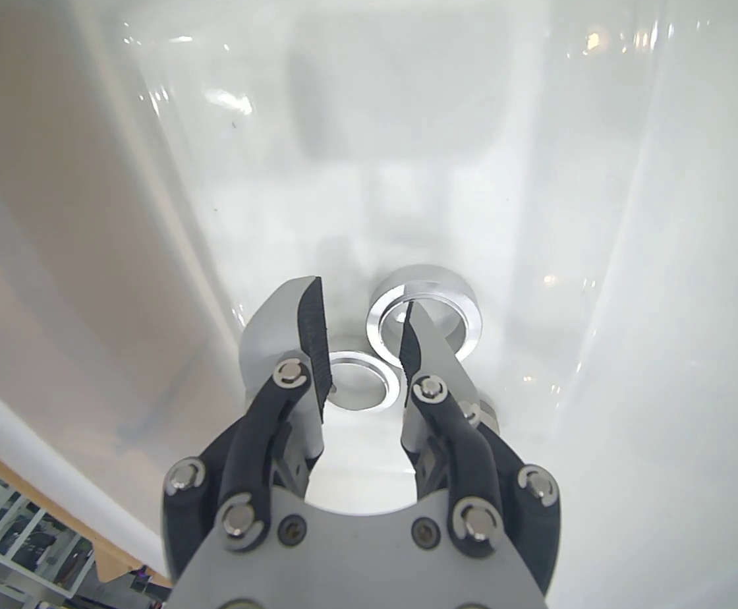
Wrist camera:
The surface at <530, 510> appears at a camera distance of 6.6 cm.
Between the surface at <278, 511> and the surface at <530, 510>, the distance is 5.3 cm.
The photo places the surface at <457, 411> at a depth of 8.4 cm.
